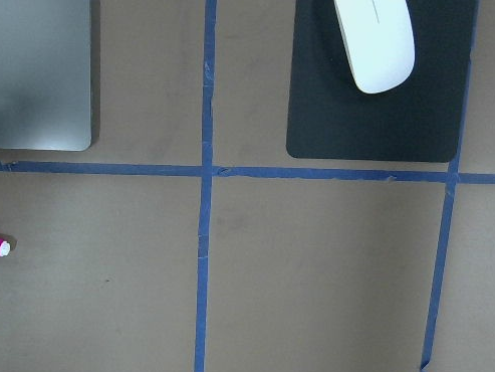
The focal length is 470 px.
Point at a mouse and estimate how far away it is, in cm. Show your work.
Location: (373, 13)
Edge pixels: (344, 41), (411, 25)
Span in pixels = sqrt((411 - 344)**2 + (41 - 25)**2) = 69 px
True span ~ 6.0 cm
Distance = focal length * true span / span in pixels = 470 * 6.0 / 69 = 40.9 cm
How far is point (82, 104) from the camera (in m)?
0.42
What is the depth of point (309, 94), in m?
0.43
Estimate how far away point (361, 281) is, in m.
0.47
